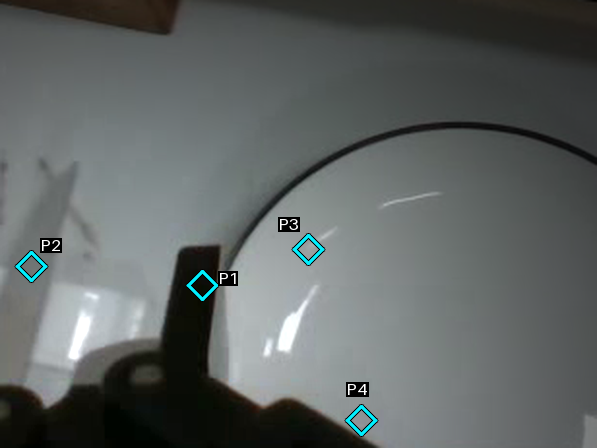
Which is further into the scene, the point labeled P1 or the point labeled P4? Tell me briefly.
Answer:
Farther: the point labeled P4
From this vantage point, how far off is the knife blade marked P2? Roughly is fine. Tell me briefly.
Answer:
Approximately 44 centimetres.
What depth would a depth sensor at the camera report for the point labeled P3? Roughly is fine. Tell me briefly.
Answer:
42 centimetres or so.
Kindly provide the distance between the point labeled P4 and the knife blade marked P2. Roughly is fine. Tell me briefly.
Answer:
Looks like 13 centimetres.
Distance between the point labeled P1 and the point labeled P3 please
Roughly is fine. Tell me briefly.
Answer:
The distance is about 26 centimetres.
